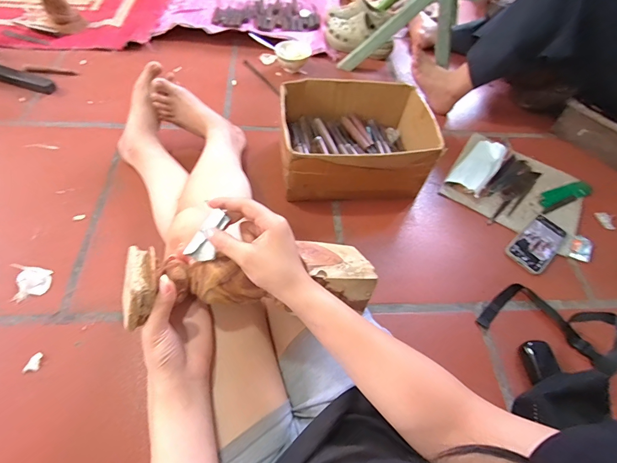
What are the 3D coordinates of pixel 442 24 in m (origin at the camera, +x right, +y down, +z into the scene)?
(0.380, -0.588, 0.962)

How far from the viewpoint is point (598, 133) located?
0.939 meters

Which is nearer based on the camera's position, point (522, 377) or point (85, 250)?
point (522, 377)

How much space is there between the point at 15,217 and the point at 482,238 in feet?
3.352

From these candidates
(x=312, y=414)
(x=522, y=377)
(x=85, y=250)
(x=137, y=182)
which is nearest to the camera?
(x=312, y=414)

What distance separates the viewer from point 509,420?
318mm

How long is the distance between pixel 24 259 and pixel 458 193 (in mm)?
949

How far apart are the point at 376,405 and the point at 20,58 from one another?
1.379 metres

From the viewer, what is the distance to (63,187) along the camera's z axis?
2.512 feet

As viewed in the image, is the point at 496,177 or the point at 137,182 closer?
the point at 137,182

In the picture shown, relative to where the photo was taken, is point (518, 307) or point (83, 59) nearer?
point (518, 307)

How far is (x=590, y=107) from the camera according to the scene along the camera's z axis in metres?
0.924

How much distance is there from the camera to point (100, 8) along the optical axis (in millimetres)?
1259

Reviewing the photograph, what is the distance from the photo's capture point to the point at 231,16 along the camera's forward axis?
4.122ft

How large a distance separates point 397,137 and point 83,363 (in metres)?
0.841

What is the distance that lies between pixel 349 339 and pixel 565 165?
95.7 centimetres

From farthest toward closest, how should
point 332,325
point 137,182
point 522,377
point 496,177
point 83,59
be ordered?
point 83,59, point 496,177, point 137,182, point 522,377, point 332,325

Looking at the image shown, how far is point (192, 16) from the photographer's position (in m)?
1.212

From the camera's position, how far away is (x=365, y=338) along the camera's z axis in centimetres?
35.8

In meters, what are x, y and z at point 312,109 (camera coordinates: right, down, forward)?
(0.009, -0.313, 0.868)

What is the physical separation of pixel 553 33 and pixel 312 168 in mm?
720

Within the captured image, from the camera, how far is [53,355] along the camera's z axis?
569 millimetres

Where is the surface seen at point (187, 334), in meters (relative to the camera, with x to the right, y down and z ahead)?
(-0.136, 0.115, 0.382)
